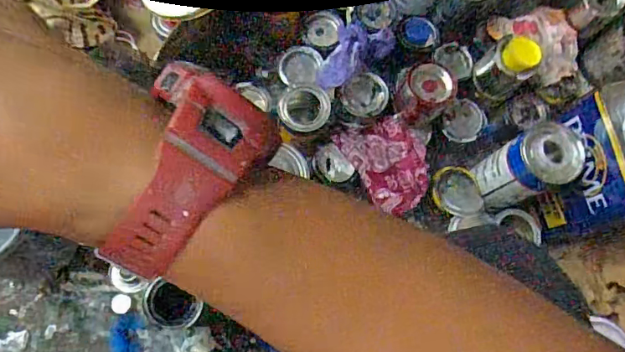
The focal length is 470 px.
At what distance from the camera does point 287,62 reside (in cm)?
73.8

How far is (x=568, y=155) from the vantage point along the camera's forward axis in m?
0.608

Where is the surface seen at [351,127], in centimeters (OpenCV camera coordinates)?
(5.9, -7.2, 71.3)

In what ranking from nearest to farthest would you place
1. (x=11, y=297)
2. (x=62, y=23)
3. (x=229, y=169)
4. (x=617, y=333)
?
1. (x=229, y=169)
2. (x=617, y=333)
3. (x=11, y=297)
4. (x=62, y=23)

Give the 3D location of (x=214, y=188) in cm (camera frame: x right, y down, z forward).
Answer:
(-3.3, 0.4, 15.9)

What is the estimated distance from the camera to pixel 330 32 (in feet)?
2.495

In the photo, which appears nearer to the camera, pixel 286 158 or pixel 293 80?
pixel 286 158

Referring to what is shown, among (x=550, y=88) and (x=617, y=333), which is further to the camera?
(x=550, y=88)

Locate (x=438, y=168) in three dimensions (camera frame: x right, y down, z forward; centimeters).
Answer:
(19.2, -1.1, 72.4)

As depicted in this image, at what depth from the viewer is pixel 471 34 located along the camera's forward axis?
776 mm

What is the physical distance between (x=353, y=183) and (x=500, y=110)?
0.258m

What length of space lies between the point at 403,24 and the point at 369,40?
0.219 feet

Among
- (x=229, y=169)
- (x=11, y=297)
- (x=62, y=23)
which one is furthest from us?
(x=62, y=23)

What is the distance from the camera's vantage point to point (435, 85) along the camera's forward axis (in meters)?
0.687

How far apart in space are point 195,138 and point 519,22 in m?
0.772

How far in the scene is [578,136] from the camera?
60.7 centimetres

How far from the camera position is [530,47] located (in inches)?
26.09

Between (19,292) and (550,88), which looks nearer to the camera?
(19,292)

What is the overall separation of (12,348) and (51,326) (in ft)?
0.186

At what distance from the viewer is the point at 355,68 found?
689mm

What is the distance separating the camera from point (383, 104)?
0.706 m

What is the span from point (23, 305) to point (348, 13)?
0.653 metres

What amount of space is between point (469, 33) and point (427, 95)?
0.547 feet
